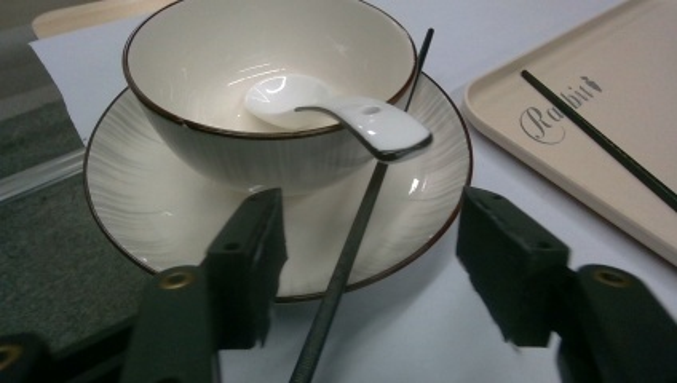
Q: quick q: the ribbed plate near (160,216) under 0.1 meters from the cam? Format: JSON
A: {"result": false}
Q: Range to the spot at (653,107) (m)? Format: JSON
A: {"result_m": 0.250}
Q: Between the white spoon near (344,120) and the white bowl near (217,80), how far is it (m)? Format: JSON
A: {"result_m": 0.101}
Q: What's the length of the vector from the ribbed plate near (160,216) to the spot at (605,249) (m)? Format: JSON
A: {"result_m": 0.220}
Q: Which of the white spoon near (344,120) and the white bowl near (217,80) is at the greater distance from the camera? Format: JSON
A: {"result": "white bowl"}
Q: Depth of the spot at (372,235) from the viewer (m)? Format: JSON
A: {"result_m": 0.164}
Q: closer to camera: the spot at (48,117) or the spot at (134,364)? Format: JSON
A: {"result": "spot at (134,364)"}
